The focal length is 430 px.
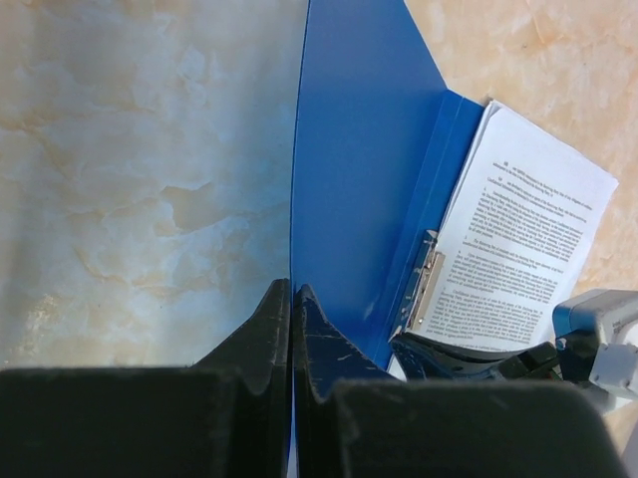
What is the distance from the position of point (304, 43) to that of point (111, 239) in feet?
0.521

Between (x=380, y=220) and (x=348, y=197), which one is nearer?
(x=348, y=197)

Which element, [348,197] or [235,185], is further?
[348,197]

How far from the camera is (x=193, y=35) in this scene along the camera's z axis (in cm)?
22.6

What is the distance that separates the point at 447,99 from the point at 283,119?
0.139 m

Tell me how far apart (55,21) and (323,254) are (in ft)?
0.634

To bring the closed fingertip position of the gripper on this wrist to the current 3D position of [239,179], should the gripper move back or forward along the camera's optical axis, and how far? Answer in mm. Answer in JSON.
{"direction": "forward", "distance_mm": 113}

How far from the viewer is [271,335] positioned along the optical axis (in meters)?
0.096

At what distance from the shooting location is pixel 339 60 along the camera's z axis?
0.265m

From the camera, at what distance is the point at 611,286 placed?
1.779 feet

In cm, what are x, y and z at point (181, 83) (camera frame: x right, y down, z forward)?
(-7.5, -8.5, 22.9)

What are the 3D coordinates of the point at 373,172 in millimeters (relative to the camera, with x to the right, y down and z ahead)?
(37, -46, 301)

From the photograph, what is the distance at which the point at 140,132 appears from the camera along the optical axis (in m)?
0.225

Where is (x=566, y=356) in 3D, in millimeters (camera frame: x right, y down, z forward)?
(120, 57, 215)

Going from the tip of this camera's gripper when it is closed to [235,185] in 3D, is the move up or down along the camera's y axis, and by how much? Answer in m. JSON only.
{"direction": "up", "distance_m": 0.052}

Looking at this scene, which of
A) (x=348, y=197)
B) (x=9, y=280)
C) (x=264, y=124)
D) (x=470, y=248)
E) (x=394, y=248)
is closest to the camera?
(x=9, y=280)

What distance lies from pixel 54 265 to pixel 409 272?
257 mm

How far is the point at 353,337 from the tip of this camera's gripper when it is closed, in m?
0.203

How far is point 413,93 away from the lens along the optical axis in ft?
1.010

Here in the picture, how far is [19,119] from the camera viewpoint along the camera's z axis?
0.640 ft

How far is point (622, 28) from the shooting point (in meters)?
0.417

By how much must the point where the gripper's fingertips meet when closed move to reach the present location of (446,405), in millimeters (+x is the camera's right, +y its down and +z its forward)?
(20, -7, -116)

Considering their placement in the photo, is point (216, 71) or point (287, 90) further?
point (287, 90)

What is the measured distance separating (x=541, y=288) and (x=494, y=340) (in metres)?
0.077

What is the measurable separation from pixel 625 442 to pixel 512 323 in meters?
0.457

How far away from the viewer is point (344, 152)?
0.918ft

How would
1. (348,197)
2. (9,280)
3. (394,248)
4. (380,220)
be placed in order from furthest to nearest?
(394,248) > (380,220) > (348,197) > (9,280)
